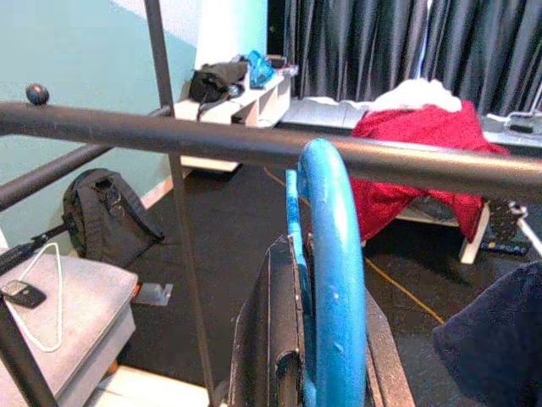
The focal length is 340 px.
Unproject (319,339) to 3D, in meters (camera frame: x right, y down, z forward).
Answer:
(0.008, 0.024, 0.059)

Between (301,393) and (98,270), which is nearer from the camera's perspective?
(301,393)

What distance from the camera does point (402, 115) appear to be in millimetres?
1626

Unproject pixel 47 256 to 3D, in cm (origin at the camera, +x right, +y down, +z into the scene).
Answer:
(-62.5, 15.8, 94.9)

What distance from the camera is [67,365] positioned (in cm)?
69.4

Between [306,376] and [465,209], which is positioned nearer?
[306,376]

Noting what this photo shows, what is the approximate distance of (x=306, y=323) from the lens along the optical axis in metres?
0.08

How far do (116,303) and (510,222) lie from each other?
3.864ft

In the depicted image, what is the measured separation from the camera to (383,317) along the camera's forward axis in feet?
0.26

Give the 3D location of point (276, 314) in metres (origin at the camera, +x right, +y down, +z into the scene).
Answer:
(0.001, 0.024, 0.071)

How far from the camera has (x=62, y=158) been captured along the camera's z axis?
0.35m

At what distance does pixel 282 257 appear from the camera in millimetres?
85

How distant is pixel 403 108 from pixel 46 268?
163.1 cm

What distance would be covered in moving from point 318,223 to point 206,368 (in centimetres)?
80.8

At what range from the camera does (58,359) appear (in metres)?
0.69

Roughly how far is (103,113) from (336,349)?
176 millimetres

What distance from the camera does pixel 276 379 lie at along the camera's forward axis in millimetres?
63

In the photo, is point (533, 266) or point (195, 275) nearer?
point (533, 266)

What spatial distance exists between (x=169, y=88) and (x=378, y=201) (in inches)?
37.26

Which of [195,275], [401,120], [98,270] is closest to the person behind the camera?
[195,275]

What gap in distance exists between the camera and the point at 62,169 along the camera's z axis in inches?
13.37

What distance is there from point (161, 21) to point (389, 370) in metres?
0.54

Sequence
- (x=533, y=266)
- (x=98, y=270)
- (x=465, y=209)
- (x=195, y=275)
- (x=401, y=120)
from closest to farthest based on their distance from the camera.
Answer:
(x=533, y=266) < (x=195, y=275) < (x=98, y=270) < (x=465, y=209) < (x=401, y=120)
